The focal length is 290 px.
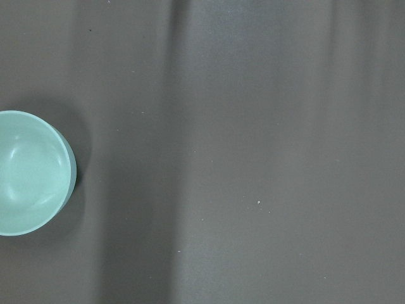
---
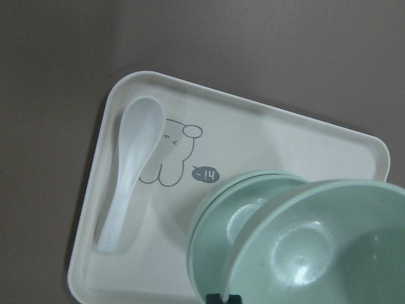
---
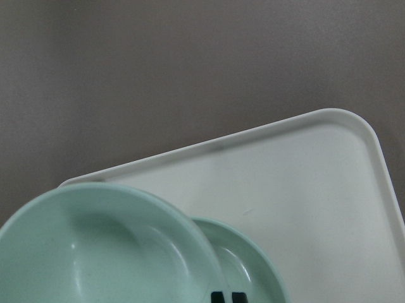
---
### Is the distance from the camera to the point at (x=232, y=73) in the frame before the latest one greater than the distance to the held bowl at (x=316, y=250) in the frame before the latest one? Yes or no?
Yes

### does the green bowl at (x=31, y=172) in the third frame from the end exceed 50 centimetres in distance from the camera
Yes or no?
No

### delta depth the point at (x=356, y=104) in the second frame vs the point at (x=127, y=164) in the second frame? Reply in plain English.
Around 6.6 centimetres deeper.

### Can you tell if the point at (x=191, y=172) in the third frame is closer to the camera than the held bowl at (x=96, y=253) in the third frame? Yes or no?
No

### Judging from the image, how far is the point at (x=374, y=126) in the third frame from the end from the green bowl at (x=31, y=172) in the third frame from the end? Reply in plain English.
Close to 42.9 centimetres.

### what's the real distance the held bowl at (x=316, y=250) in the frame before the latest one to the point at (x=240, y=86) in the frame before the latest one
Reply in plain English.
Straight line: 15.9 centimetres.

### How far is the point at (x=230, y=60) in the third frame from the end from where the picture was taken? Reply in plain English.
Around 36.7 centimetres.

